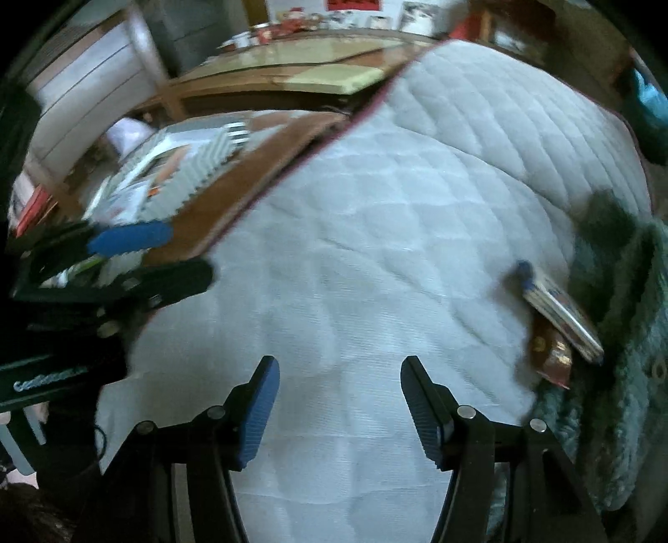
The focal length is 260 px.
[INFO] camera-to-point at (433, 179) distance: 26.3 cm.
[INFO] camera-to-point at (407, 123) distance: 31.5 cm.
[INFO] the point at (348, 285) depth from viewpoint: 20.9 cm.
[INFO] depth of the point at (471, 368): 18.0 cm.
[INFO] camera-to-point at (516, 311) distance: 19.7 cm.
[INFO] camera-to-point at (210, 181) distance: 25.6 cm.
